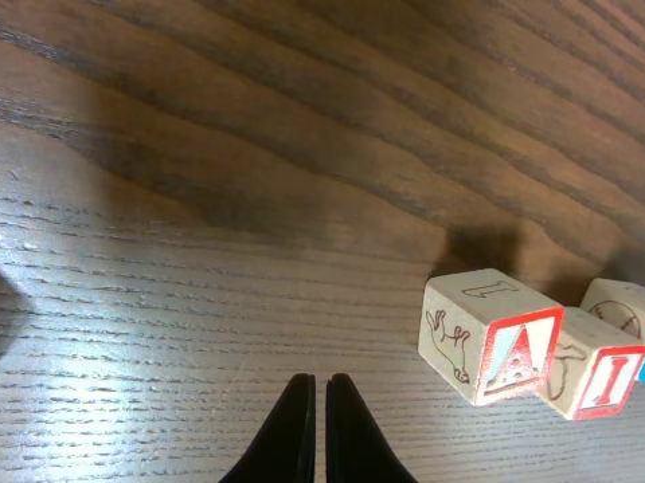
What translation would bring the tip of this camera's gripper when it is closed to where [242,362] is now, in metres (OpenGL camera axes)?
(-0.022, -0.003, -0.036)

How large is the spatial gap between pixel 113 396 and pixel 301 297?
59mm

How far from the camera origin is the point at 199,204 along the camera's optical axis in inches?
4.32

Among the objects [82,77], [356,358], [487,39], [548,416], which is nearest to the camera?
[82,77]

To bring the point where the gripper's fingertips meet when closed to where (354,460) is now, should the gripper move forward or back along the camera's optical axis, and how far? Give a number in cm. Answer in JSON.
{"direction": "back", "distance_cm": 3.6}

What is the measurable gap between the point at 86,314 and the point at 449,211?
4.30 inches

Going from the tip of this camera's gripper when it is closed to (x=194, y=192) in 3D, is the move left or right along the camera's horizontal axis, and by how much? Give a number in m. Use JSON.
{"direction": "left", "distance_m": 0.030}

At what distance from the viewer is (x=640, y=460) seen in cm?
26.2

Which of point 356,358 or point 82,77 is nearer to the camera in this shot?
point 82,77

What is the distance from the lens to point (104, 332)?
11.2 cm

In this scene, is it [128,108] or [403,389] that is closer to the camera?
[128,108]

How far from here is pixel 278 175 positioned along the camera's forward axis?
11.5 centimetres

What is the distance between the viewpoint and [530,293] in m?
0.138

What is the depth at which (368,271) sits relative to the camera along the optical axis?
137 mm

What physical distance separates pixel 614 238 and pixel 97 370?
7.66 inches

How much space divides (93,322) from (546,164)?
0.490 feet

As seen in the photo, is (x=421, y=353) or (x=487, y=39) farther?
(x=421, y=353)

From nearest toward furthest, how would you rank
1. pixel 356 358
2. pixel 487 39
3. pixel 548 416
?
pixel 487 39
pixel 356 358
pixel 548 416

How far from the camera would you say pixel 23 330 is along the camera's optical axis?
0.104 meters

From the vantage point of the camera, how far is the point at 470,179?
140 mm

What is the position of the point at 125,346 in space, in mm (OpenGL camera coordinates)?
(-53, -28, -115)

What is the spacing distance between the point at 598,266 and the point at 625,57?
0.081 m

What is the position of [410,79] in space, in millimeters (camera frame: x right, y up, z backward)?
(24, 45, -121)

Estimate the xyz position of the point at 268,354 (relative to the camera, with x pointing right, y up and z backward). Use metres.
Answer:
(-0.017, -0.035, -0.134)

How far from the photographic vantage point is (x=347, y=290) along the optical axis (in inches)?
5.38

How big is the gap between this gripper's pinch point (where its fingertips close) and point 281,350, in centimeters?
4.1

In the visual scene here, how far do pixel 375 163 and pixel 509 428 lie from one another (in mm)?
147
